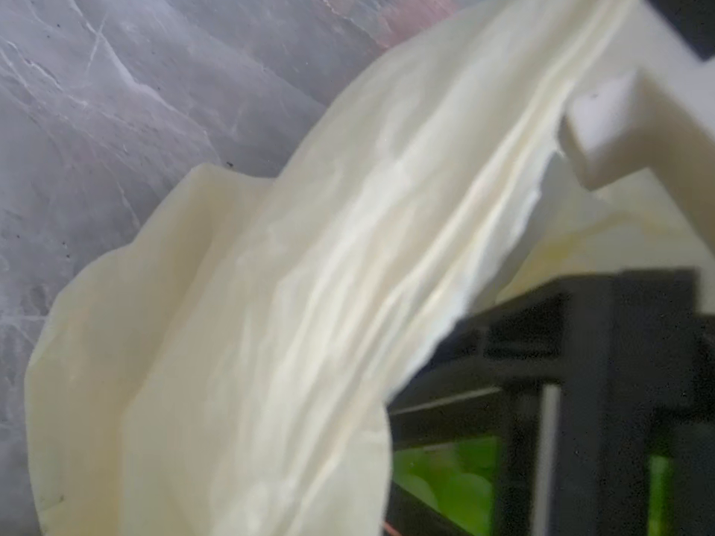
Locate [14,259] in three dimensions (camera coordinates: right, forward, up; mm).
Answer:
(-112, 143, 4)

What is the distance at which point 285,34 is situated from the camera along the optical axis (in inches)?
11.26

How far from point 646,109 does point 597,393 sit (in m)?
0.049

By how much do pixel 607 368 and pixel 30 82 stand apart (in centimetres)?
20.2

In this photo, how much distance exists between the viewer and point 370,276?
62 mm

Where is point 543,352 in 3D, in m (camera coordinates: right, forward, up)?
(0.023, 0.074, -0.011)

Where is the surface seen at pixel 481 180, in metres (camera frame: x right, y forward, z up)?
(0.014, 0.070, 0.010)

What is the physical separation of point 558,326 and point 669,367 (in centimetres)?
1.3

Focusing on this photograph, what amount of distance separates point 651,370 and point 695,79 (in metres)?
0.048

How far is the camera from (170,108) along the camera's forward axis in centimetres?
21.3

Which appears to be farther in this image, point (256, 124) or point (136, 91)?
point (256, 124)

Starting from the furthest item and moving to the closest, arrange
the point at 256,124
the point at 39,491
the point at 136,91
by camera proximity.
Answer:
the point at 256,124 > the point at 136,91 > the point at 39,491

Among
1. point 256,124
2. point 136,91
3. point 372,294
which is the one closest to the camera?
point 372,294

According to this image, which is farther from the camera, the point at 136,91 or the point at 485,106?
the point at 136,91

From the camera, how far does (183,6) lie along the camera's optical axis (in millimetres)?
246

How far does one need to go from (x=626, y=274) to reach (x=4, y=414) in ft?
0.484

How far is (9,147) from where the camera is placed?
15.8 cm

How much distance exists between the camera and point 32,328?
0.138 metres

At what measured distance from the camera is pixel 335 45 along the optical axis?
0.312 m

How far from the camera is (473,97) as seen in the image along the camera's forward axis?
0.235ft

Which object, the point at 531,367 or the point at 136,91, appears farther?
the point at 136,91

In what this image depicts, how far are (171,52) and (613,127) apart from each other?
0.195 meters

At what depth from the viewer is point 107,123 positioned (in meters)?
0.189
